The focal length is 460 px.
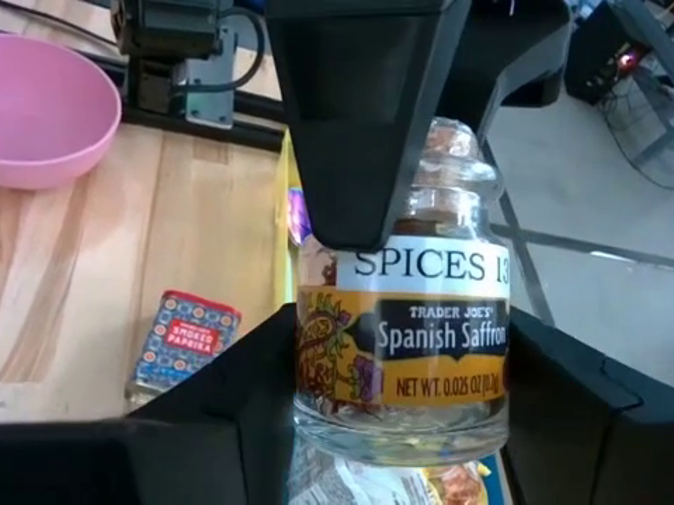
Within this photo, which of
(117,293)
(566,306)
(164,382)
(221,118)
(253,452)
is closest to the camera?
(253,452)

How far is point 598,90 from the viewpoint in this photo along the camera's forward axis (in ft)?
9.690

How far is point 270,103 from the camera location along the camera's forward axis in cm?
57.3

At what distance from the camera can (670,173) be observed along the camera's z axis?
2980 mm

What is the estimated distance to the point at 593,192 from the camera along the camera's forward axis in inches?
97.16

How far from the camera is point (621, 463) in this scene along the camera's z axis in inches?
2.47

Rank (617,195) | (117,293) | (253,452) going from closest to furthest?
(253,452) < (117,293) < (617,195)

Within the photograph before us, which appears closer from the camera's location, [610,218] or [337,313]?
[337,313]

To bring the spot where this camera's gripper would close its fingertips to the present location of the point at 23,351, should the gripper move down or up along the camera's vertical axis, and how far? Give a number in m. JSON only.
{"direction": "down", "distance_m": 0.057}

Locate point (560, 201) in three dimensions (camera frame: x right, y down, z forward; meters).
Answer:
(1.155, -0.265, 2.298)

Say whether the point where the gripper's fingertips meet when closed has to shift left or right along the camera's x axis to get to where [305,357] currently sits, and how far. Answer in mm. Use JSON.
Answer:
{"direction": "left", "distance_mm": 21}

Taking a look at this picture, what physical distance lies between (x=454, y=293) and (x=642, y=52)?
3487 mm

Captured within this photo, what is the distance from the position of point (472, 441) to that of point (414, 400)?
0.012 m

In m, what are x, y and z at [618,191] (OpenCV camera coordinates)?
(1.648, -0.358, 2.585)

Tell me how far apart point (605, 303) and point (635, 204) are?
0.937 meters

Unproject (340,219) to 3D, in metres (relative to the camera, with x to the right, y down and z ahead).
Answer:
(0.001, -0.005, 0.074)

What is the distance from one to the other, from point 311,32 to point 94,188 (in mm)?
440

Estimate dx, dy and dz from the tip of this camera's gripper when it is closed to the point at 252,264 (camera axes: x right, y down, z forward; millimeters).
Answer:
(-101, -6, 358)

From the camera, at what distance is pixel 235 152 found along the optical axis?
1.765 feet

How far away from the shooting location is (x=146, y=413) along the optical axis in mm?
62

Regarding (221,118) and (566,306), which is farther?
(566,306)

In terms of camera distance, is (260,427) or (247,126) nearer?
(260,427)

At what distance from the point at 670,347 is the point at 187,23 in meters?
2.404

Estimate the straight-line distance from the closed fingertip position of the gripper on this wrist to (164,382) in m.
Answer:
0.279

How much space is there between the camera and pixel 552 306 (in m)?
1.875

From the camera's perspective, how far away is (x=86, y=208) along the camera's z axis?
43.2 centimetres

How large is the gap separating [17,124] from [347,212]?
1.582 ft
